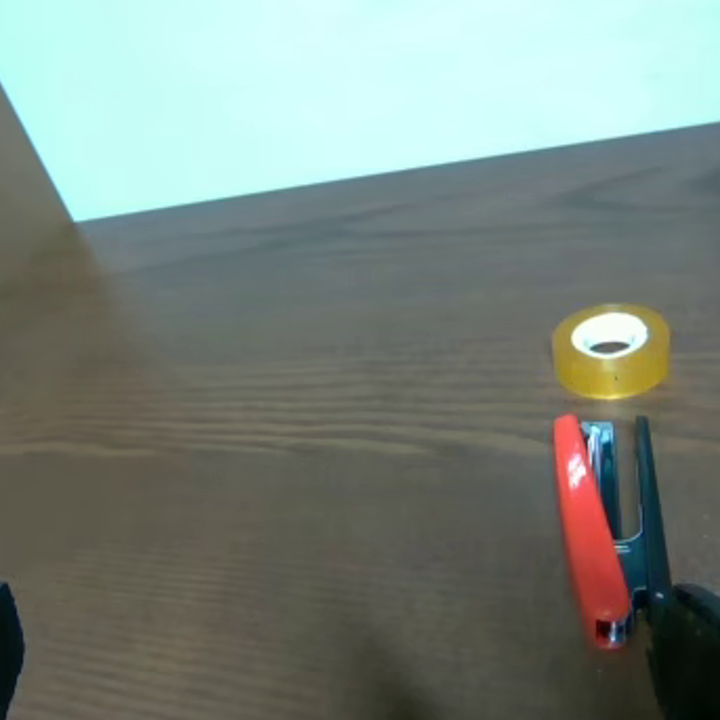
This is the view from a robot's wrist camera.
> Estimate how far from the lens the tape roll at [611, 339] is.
About 34.2 centimetres from the camera.
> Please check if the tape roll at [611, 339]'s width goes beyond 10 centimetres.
no
